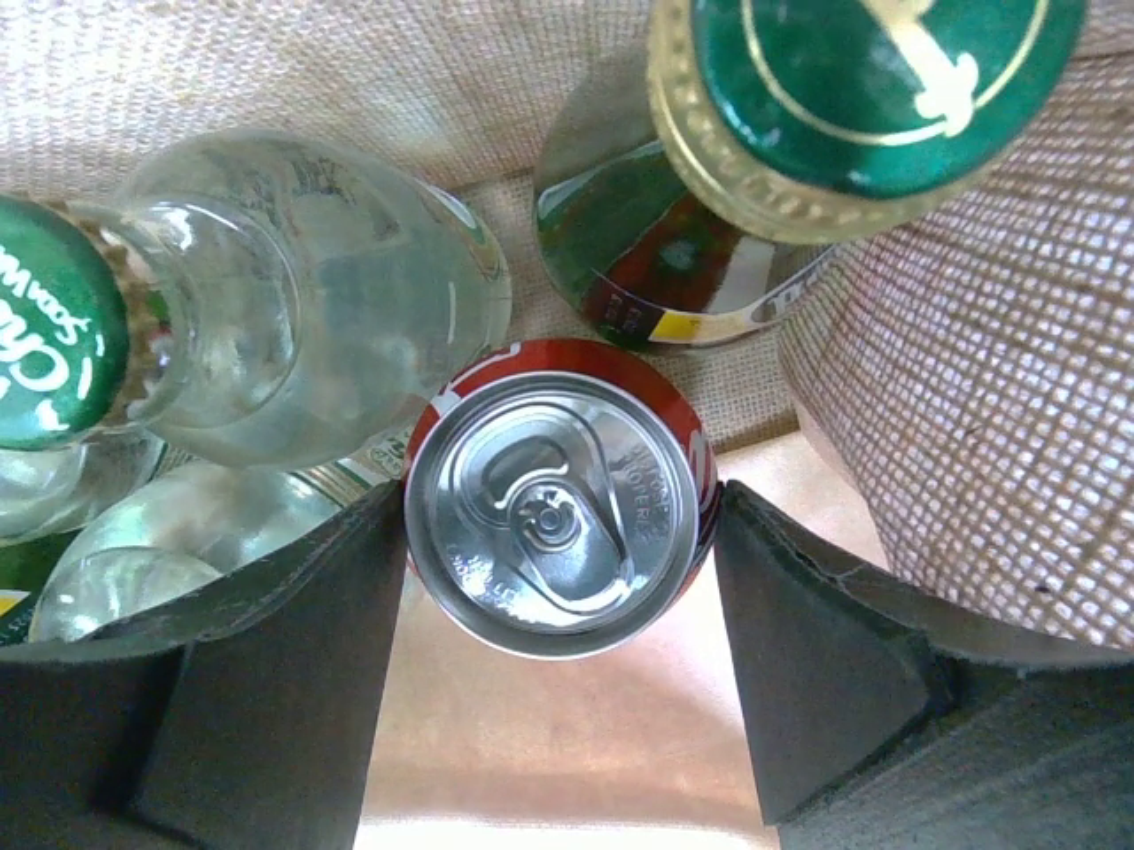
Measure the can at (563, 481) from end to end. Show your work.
Physical size ≈ 6.0 cm
Edges: (563, 340), (563, 657)
Size in pixels = 657 - 340 = 317 px
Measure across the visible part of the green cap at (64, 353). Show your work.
Physical size ≈ 2.3 cm
Edges: (64, 220), (64, 441)
Size in pixels = 441 - 220 = 221 px
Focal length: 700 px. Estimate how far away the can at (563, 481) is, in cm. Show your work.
Depth = focal length · physical size / size in pixels = 700 · 6.0 / 317 = 13.2 cm
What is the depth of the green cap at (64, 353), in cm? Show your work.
Depth = focal length · physical size / size in pixels = 700 · 2.3 / 221 = 7.3 cm
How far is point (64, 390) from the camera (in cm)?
7.1
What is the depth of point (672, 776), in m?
0.168
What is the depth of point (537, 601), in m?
0.133
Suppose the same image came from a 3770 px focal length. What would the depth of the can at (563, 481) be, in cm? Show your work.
Depth = focal length · physical size / size in pixels = 3770 · 6.0 / 317 = 71.4 cm
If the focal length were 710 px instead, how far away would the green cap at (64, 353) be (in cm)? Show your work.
Depth = focal length · physical size / size in pixels = 710 · 2.3 / 221 = 7.4 cm
